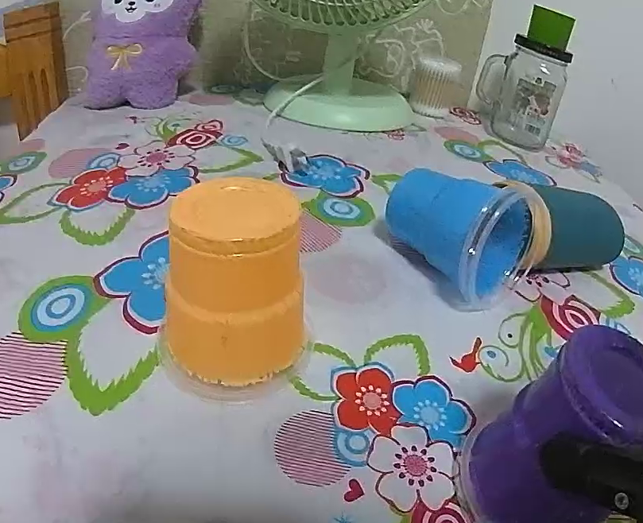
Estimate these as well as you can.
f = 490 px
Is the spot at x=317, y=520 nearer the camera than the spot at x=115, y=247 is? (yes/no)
yes
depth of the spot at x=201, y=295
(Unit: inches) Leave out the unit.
7.3
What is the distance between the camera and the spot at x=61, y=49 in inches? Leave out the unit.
21.9
